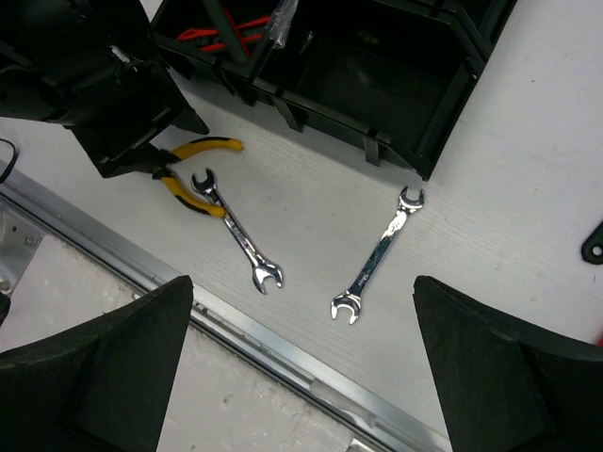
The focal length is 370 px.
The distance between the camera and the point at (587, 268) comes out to 32.0 cm.
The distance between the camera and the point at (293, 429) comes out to 34.5 cm.
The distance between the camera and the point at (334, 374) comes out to 35.2 cm.
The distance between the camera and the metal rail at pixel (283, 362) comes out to 36.4 cm.
